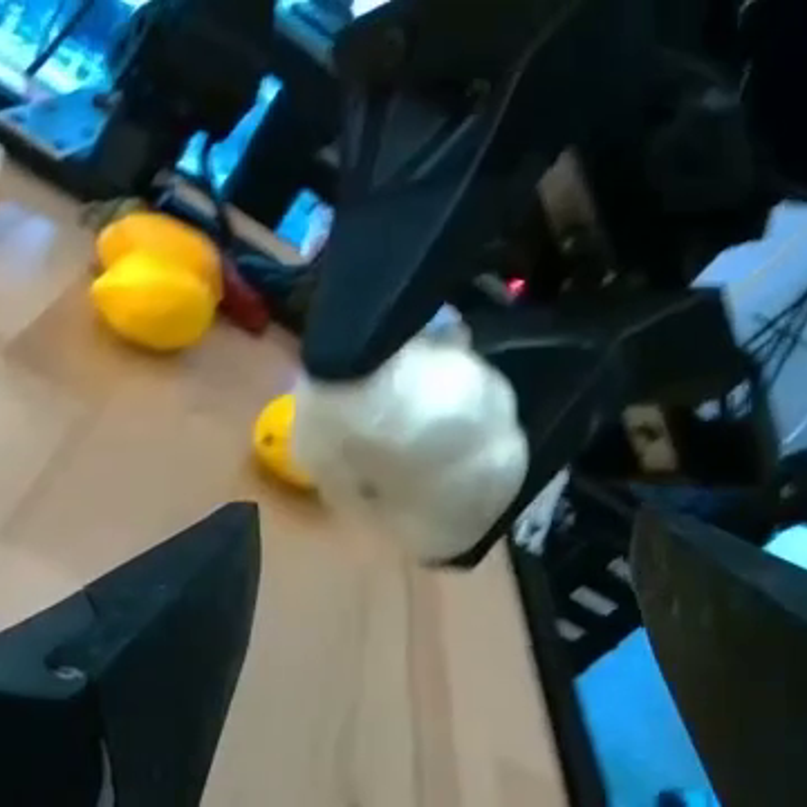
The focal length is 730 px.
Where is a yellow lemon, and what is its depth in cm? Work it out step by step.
Position in the image: (158, 303)
Edge pixels: (98, 276), (207, 331)
Span in the image = √((207 - 98)² + (331 - 276)²) = 122 px
True span ≈ 6.5 cm
Depth = focal length · true span / span in the image = 730 · 6.5 / 122 = 38.9 cm
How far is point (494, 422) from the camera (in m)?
0.106
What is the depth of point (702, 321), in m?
0.148
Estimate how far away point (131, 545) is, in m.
0.302
